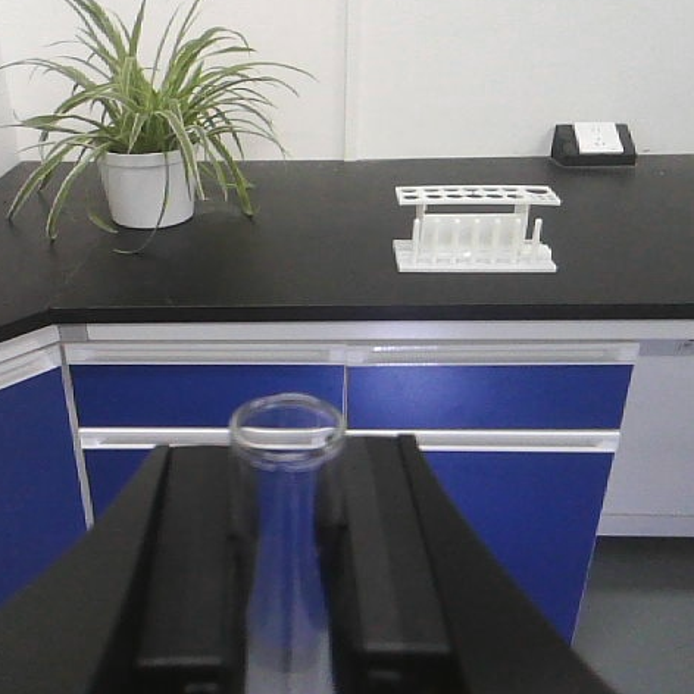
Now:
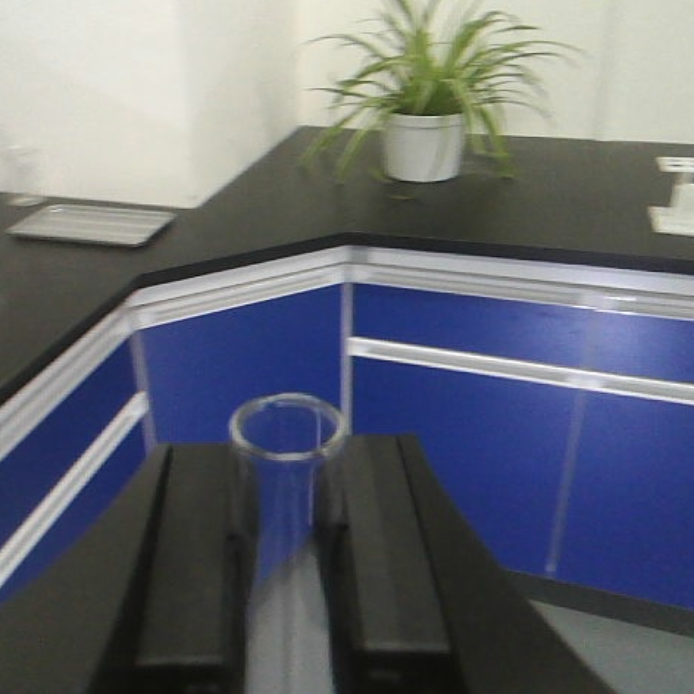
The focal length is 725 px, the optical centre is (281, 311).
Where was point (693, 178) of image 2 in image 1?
[426, 211]
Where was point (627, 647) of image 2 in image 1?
out of view
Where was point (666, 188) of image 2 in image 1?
[409, 219]
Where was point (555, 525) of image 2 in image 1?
hidden
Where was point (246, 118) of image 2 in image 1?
out of view
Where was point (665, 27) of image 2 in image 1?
[394, 41]
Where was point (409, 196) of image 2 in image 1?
[137, 249]
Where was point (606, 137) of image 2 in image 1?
[352, 157]
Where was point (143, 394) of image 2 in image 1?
out of view
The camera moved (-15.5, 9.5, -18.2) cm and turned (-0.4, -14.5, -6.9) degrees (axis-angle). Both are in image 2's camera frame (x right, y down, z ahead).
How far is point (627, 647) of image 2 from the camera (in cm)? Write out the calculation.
Same point in image 1: out of view, so can't triangulate
Estimated depth ≈ 130.0 cm
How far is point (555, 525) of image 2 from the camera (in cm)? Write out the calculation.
Same point in image 1: hidden, so can't triangulate
Estimated depth ≈ 130.9 cm
